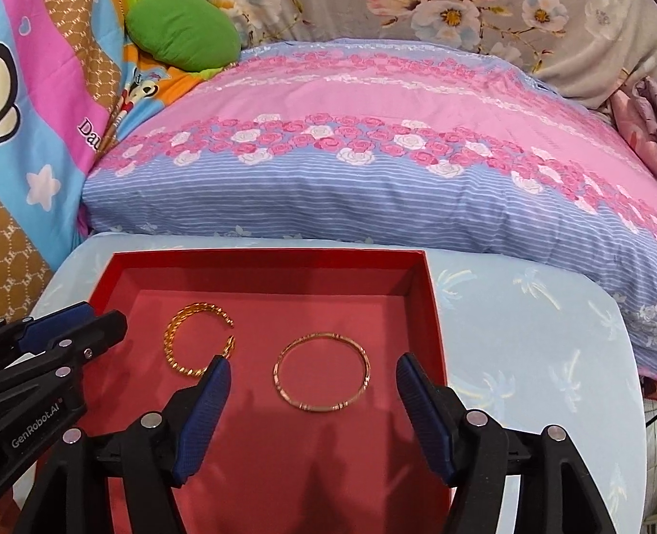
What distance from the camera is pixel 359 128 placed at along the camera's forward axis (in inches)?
13.03

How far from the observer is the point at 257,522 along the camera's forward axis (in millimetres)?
119

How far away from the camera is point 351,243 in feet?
0.905

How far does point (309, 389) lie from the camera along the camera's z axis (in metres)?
0.175

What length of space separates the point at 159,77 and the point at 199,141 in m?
0.377

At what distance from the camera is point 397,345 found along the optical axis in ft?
0.630

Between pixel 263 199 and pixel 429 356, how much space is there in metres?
0.212

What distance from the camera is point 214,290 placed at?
222mm

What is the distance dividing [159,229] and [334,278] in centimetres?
24.9

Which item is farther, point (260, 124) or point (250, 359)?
point (260, 124)

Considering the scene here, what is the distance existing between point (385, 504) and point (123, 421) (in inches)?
7.26

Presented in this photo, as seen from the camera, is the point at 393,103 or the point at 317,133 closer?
the point at 317,133

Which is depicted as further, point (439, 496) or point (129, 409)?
point (129, 409)

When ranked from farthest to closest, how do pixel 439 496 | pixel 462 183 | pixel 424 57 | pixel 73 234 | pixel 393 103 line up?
pixel 424 57 > pixel 393 103 > pixel 73 234 > pixel 462 183 > pixel 439 496

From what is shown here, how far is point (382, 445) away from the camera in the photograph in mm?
150

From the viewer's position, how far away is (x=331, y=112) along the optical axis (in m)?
0.369

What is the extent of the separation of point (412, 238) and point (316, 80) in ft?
1.267

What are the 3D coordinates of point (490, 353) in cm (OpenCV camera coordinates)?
(11.6, 5.9, 18.2)

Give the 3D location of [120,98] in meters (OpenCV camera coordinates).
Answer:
(-0.386, -0.330, 0.393)

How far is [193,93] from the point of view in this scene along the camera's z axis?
507mm

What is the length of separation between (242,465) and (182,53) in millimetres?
788

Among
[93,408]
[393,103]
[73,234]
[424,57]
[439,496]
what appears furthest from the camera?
[424,57]

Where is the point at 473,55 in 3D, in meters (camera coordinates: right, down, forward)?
(0.445, -0.648, 0.654)
